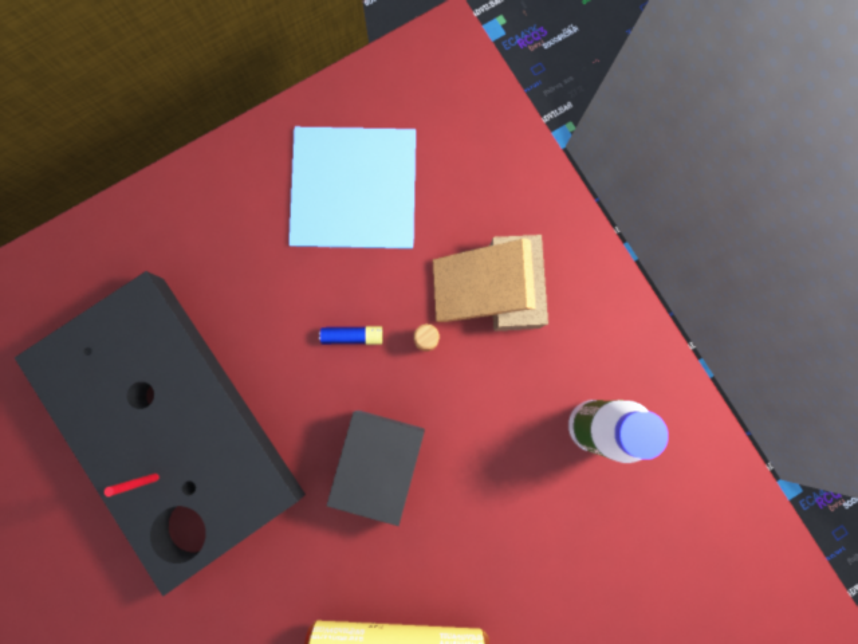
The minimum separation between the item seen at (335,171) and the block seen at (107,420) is 102 millimeters.
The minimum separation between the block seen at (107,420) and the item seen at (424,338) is 141 millimeters.
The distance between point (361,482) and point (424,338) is 118 millimeters.
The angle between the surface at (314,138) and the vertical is 90 degrees.
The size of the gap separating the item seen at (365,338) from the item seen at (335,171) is 67 millimeters.
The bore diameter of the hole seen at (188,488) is 11 millimeters.
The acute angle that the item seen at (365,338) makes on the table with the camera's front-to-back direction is 85 degrees.
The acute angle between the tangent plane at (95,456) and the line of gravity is 90 degrees.
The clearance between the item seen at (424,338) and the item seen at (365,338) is 26 millimeters.
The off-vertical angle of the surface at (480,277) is 49 degrees.
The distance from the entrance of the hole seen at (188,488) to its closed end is 21 millimeters.
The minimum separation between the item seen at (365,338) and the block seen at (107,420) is 78 millimeters.
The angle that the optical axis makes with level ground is 83 degrees.
